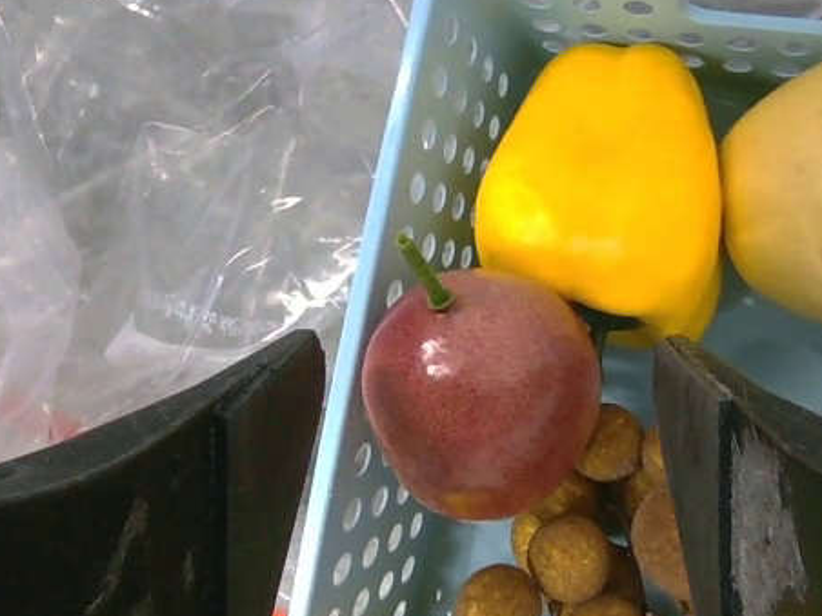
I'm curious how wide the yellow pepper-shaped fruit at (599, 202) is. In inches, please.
2.4 in
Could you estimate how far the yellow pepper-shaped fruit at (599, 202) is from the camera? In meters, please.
0.181 m
